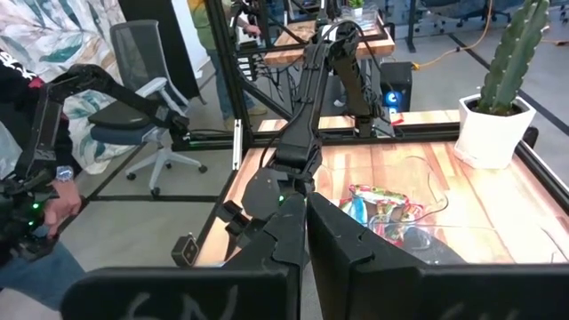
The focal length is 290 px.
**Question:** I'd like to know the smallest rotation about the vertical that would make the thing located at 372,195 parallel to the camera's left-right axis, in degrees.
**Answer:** 9°

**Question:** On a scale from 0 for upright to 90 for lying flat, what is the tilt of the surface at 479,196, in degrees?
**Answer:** 90°

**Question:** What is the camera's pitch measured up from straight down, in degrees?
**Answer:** 55°

